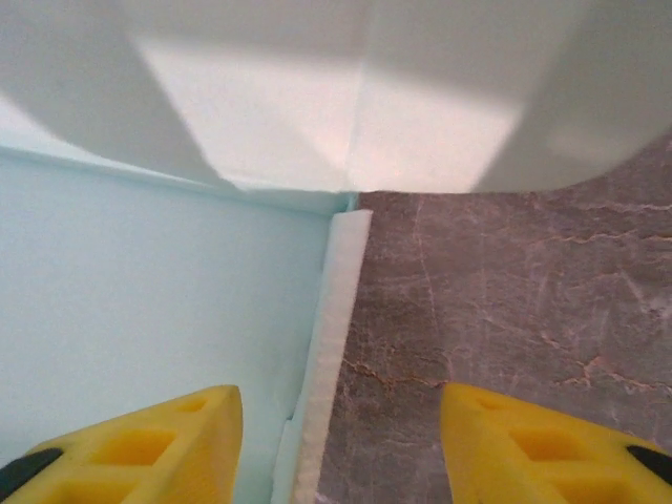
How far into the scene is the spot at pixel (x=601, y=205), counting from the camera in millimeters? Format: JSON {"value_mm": 126}
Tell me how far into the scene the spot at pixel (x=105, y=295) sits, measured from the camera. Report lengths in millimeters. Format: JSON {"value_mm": 123}
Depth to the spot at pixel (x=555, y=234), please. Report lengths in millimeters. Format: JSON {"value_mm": 126}
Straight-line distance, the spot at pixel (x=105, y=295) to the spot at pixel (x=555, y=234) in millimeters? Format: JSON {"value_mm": 139}
